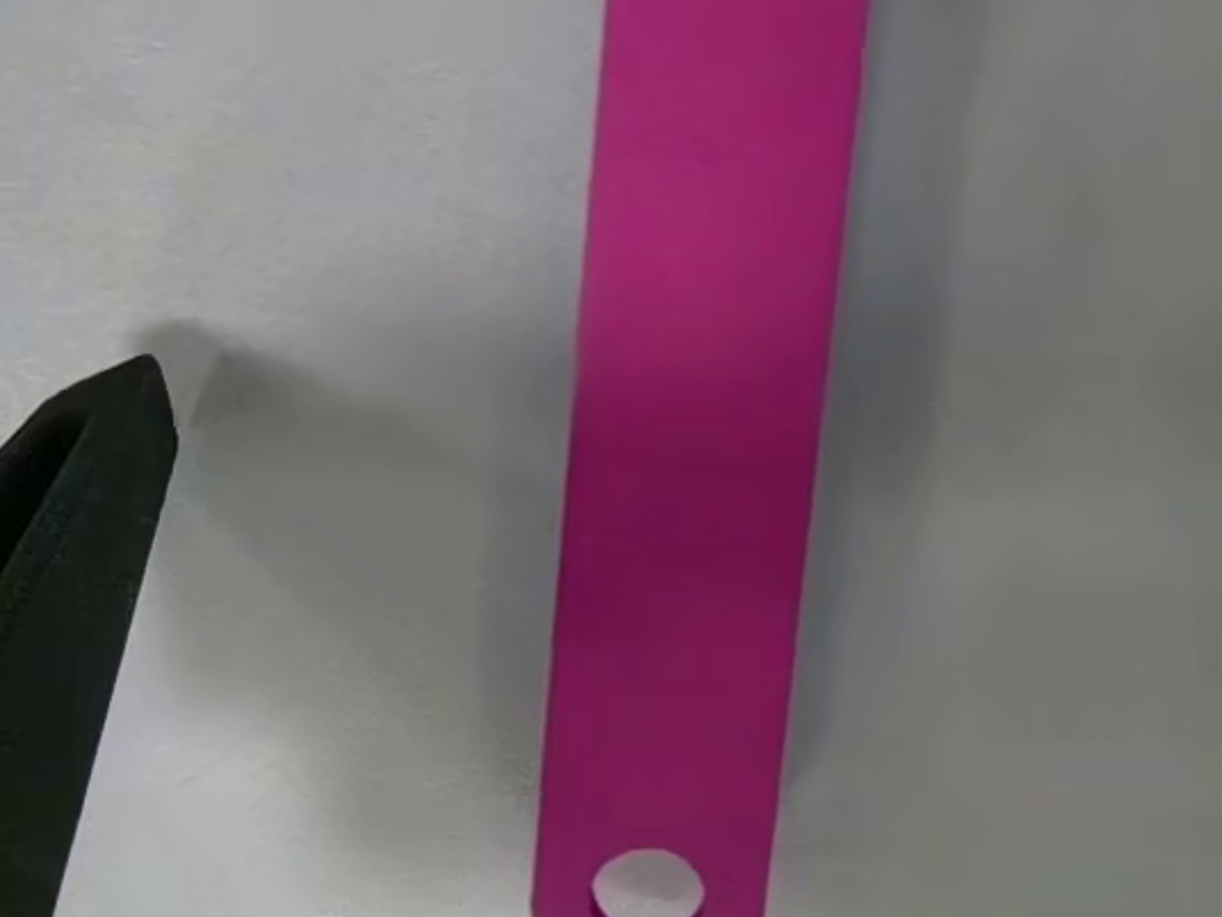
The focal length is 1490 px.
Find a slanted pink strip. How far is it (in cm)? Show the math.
Location: (728, 309)
Edges: (580, 292), (834, 319)
Span in the image = √((834 - 580)² + (319 - 292)²) = 255 px
Actual span ≈ 2.0 cm
Distance from the camera = focal length × actual span / span in the image = 1490 × 2.0 / 255 = 11.7 cm
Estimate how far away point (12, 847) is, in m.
0.093
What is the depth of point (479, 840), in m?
0.140
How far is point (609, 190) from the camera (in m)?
0.113
